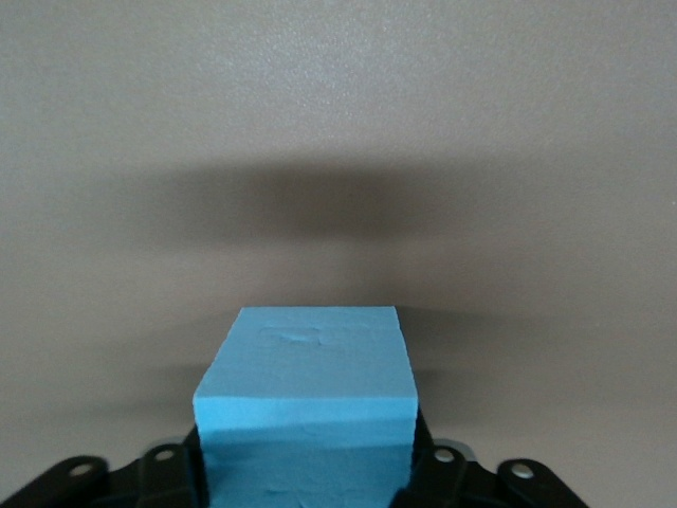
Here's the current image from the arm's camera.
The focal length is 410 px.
From the viewpoint of this shot, is the spot at x=86, y=259 under 30 cm away?
yes

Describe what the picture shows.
A light blue block sits between the black parts of a gripper, in front of a plain greyish-beige surface with soft shadows on it.

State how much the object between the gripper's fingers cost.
Can't tell from the photo.

Need the camera-distance difference: the spot at x=636, y=482 minus the spot at x=532, y=285.
roughly 3.5 cm

Is the spot at x=166, y=315 farther from the camera than the blue block at x=306, y=409, or is it the other way around?
the spot at x=166, y=315

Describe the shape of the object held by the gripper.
A rectangular block.

